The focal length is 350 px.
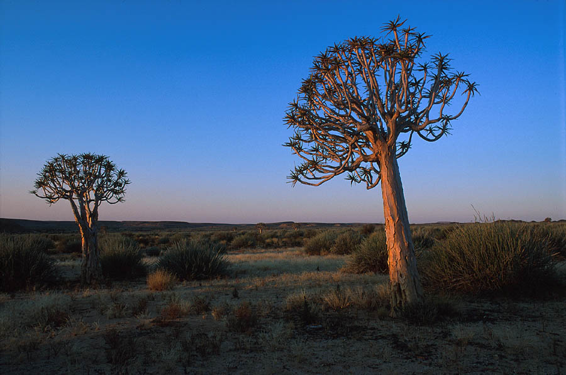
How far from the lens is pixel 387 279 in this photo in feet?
34.2

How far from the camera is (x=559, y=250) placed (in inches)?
521

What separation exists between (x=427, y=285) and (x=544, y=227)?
9.98 meters

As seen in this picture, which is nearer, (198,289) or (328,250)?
(198,289)

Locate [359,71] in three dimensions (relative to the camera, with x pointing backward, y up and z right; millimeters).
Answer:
(-6996, 2322, 1525)

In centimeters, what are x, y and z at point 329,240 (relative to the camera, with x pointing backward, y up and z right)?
(-2105, -317, 281)

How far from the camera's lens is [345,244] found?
1962 centimetres

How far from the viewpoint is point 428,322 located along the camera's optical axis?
5836mm

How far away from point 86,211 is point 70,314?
511 cm

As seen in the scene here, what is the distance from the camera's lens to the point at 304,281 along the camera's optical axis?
10.8 meters

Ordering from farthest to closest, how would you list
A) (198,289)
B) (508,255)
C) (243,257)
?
(243,257) > (198,289) > (508,255)

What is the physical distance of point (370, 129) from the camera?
21.6 ft

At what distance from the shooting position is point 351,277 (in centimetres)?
1125

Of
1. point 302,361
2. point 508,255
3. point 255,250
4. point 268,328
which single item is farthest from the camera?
point 255,250

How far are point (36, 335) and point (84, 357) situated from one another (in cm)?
139

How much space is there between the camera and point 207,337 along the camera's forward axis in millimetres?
5426

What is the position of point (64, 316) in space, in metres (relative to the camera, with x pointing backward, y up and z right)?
(-6.49, -2.39, -4.04)

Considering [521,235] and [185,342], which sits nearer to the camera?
[185,342]

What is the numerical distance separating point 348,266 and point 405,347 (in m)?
7.67

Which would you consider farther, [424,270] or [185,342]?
[424,270]

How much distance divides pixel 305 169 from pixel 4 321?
5868 millimetres

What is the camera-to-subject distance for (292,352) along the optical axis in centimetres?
484

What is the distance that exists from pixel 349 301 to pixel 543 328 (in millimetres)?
3325
